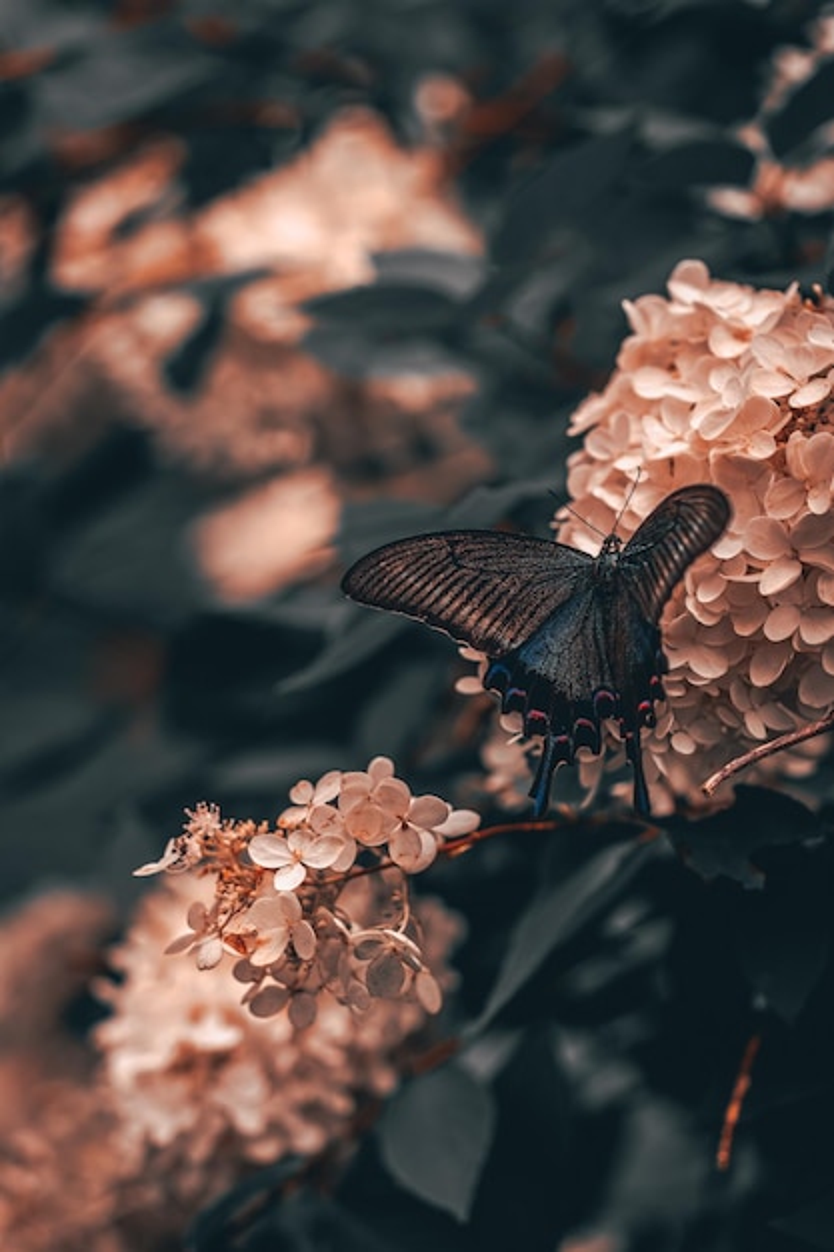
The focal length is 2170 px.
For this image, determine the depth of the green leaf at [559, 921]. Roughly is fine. 40 centimetres.
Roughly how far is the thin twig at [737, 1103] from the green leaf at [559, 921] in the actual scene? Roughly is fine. 5 centimetres.
